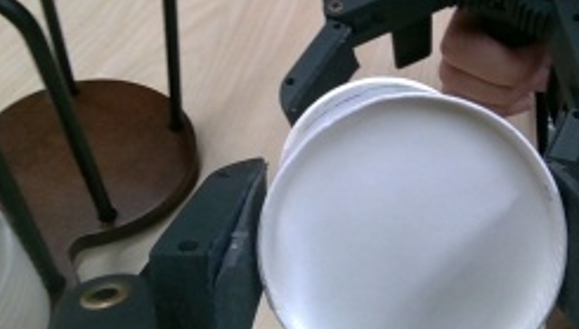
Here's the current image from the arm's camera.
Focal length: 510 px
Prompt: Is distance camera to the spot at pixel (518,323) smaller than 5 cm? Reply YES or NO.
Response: NO

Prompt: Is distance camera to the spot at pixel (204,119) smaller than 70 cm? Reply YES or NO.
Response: YES

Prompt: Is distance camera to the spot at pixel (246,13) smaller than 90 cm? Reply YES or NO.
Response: YES

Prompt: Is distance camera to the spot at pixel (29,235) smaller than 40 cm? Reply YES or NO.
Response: YES

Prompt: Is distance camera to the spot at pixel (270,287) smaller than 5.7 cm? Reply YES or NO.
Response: NO

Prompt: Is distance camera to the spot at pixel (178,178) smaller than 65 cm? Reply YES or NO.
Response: YES

